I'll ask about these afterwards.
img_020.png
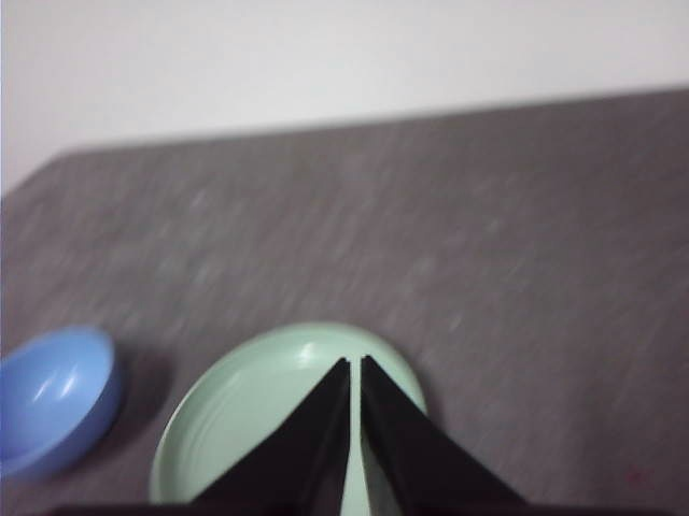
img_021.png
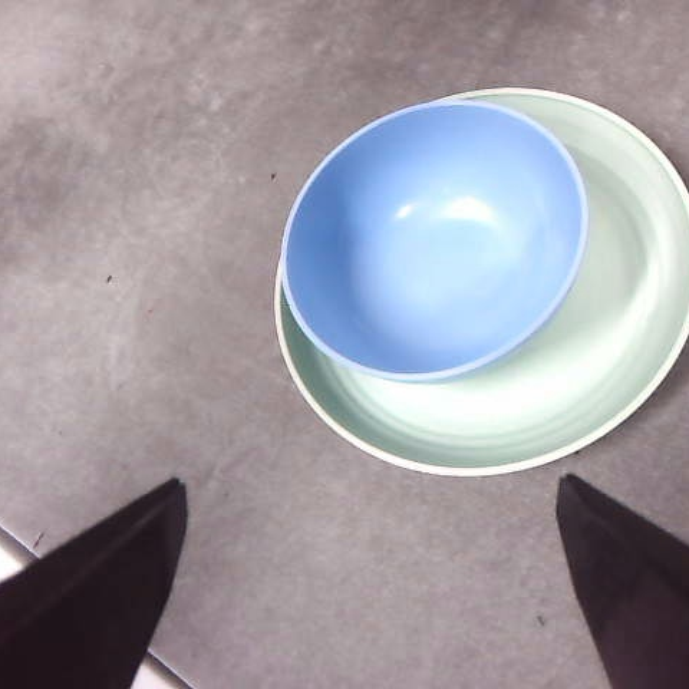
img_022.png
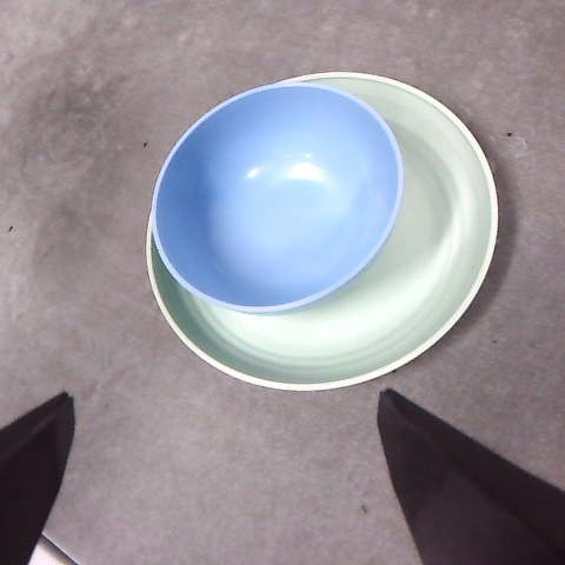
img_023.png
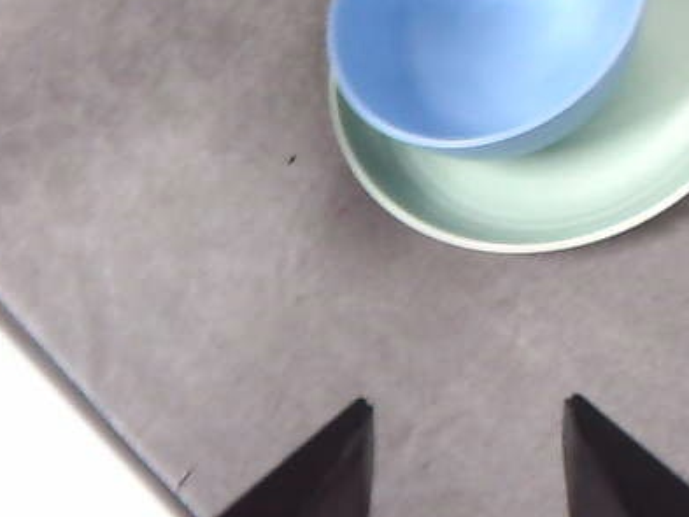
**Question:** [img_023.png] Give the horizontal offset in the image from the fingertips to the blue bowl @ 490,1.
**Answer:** It's 12 mm right.

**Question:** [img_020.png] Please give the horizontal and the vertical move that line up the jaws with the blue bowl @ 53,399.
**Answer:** 271 mm left and 209 mm down in the gripper's frame.

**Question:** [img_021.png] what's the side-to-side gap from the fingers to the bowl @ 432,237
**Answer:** Roughly 32 mm right for the bowl @ 432,237.

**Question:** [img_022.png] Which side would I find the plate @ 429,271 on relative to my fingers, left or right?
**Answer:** Right, as far as I can tell.

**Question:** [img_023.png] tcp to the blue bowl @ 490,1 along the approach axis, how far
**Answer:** 289 mm.

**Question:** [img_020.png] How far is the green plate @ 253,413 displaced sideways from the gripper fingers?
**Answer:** 80 mm left.

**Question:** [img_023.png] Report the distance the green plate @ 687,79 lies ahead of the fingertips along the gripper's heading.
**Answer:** Estimated 232 mm.

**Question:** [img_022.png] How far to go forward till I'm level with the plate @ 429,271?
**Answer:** About 172 mm.

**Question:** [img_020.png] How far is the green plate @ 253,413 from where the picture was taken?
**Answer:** Approximately 391 mm.

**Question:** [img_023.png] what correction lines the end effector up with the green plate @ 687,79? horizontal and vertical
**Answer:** Roughly 94 mm right and 12 mm up.

